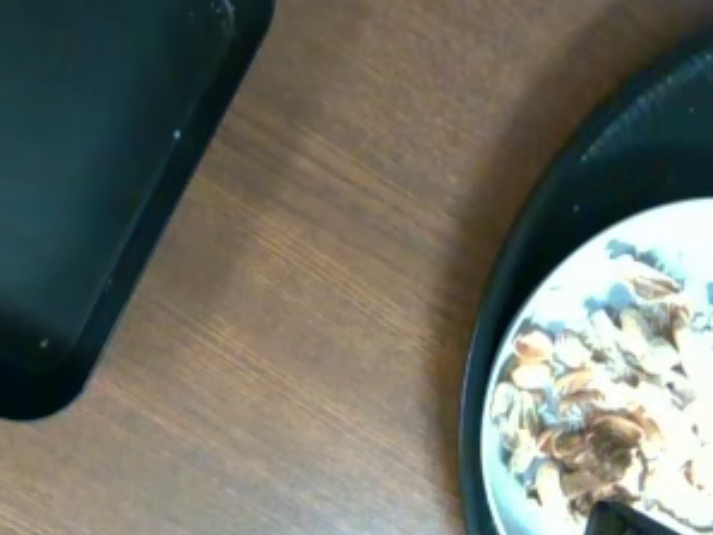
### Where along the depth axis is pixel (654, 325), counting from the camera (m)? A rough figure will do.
0.35 m.

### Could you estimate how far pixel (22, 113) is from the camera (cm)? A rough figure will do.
28 cm.

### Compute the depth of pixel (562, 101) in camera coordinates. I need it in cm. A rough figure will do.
34 cm.

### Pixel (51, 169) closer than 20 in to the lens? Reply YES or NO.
YES.

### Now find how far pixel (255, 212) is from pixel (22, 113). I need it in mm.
98 mm.

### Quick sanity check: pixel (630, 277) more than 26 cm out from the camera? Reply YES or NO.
YES.

